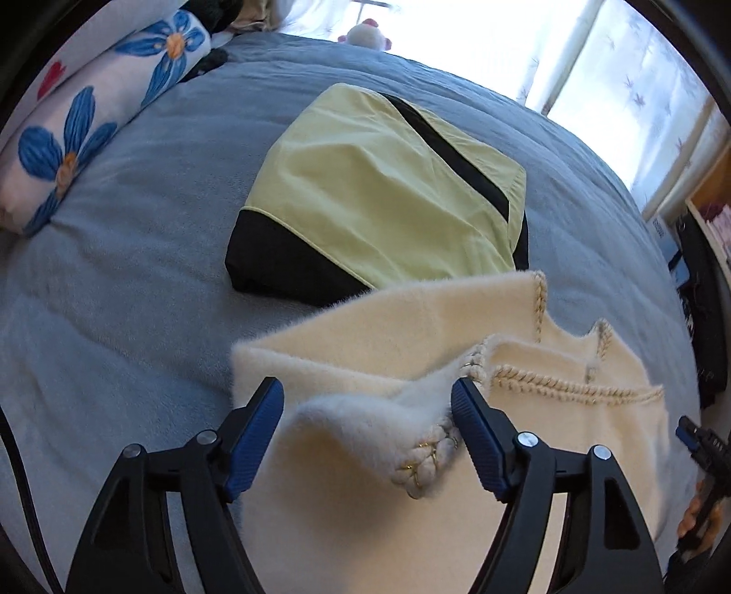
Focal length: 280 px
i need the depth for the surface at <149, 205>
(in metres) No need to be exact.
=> 0.22 m.
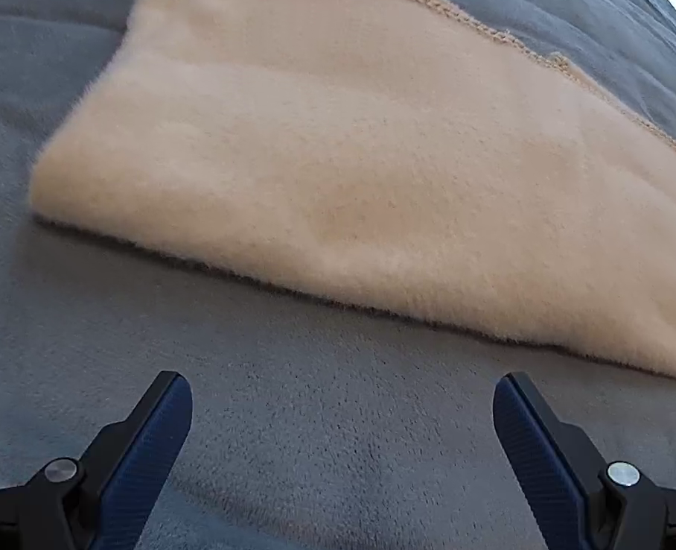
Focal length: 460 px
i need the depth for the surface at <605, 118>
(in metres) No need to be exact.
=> 0.33 m.
